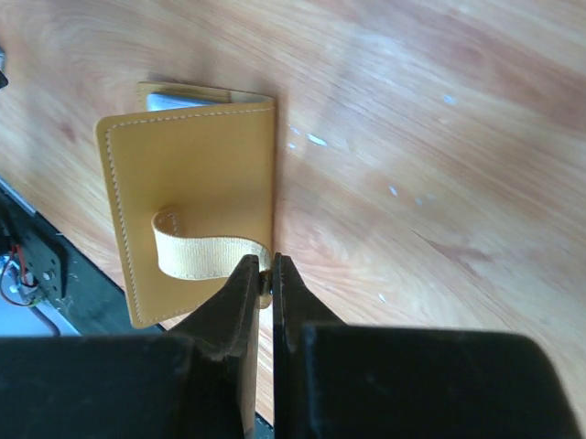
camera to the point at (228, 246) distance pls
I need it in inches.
6.0 inches
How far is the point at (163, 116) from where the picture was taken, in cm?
14.3 centimetres
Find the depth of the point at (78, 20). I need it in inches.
8.5 inches
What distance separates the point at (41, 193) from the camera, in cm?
32.8 centimetres
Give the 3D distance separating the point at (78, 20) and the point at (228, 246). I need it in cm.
17.1 centimetres
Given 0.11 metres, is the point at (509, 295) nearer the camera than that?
no
